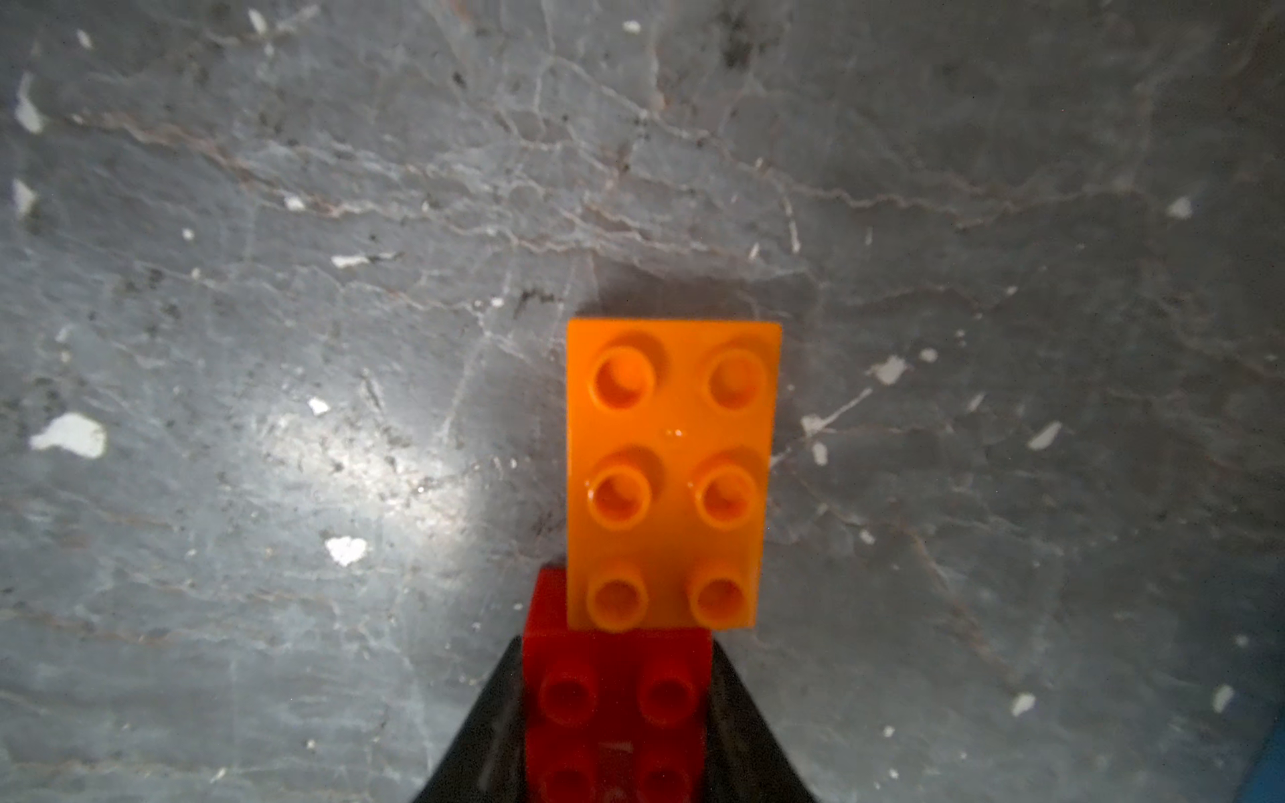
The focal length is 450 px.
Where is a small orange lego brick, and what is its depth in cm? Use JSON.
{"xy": [671, 386], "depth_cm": 6.6}
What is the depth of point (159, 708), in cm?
9.5
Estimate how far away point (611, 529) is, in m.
0.069
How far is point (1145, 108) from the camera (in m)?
0.080
